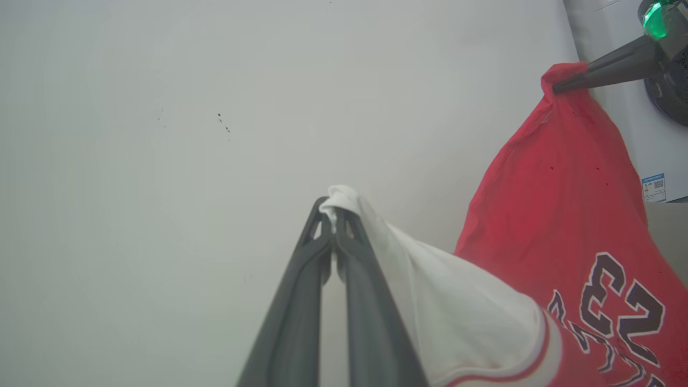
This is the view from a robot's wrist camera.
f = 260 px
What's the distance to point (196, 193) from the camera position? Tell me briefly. Looking through the camera, point (196, 193) is about 0.424 metres away.
